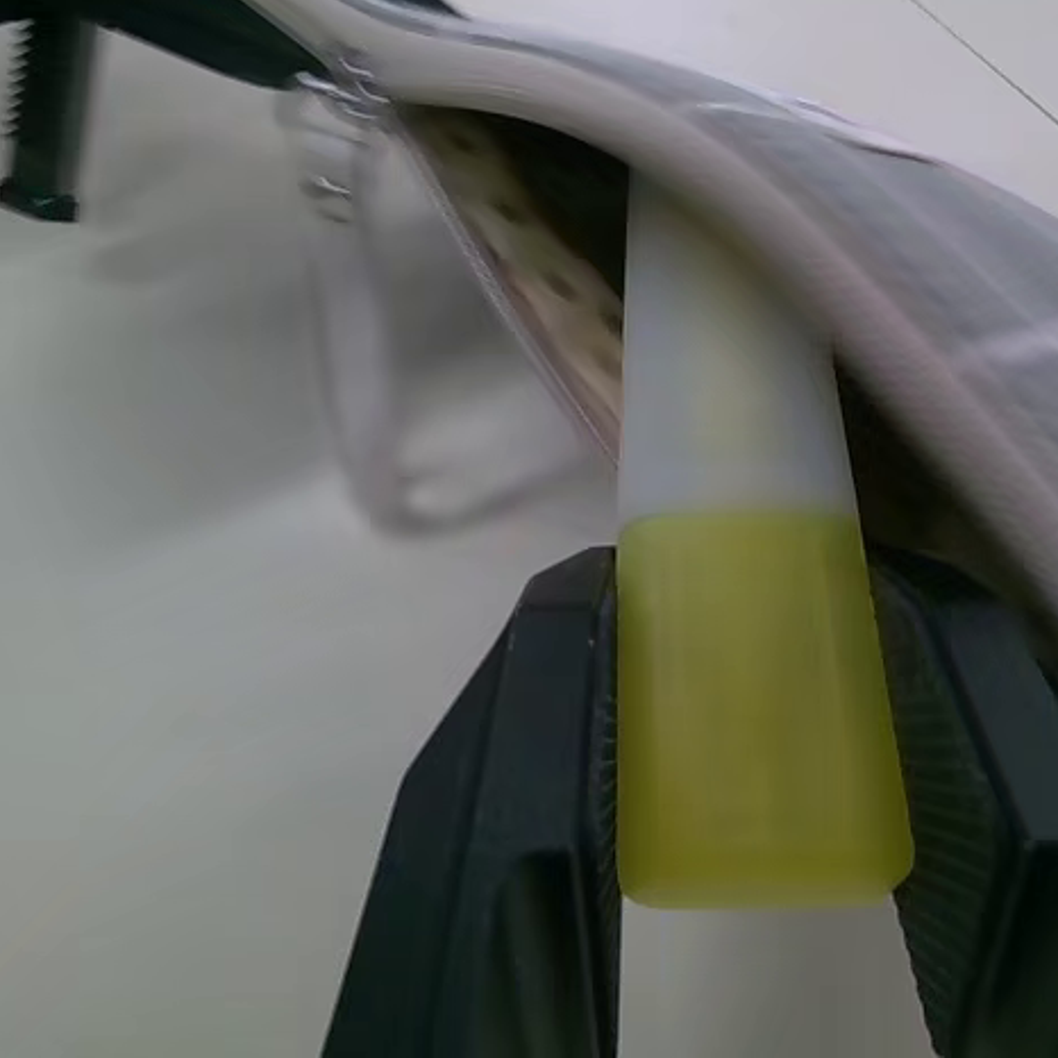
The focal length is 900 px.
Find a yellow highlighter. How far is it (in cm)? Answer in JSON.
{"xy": [754, 741], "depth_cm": 7.4}
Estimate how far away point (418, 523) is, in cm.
17.6
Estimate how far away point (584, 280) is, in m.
0.12
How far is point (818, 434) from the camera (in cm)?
8.7
